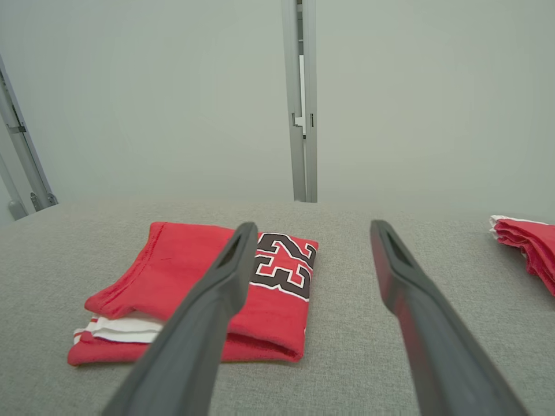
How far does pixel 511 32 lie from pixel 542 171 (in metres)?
0.356

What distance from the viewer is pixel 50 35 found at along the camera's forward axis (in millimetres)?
897

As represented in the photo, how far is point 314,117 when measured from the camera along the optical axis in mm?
780

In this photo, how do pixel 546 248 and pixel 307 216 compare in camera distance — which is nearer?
pixel 546 248

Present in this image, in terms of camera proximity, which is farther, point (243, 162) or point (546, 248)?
point (243, 162)

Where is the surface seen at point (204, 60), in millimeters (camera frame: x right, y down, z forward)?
(-202, -412, 807)

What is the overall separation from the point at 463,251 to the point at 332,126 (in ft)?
1.679

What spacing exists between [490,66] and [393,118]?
245mm

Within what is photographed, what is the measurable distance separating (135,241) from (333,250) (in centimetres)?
29.9

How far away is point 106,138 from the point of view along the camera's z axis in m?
1.014

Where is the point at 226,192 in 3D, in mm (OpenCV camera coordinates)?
(-169, -51, 972)

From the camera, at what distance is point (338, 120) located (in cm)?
76.5

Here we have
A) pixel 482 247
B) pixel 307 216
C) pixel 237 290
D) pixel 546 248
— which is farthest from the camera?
pixel 307 216

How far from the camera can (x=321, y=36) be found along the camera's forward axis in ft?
2.281

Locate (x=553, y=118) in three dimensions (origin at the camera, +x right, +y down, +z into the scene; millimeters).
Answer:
(669, -218, 616)

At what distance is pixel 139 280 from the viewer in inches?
12.72

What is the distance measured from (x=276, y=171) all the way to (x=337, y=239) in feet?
1.683

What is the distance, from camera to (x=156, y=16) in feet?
2.594

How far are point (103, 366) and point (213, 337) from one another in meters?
0.266

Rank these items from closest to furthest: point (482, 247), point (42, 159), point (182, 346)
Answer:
point (182, 346)
point (482, 247)
point (42, 159)

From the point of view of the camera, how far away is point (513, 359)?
0.223m

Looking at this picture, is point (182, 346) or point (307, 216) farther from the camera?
point (307, 216)

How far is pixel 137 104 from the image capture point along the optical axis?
92.4 centimetres
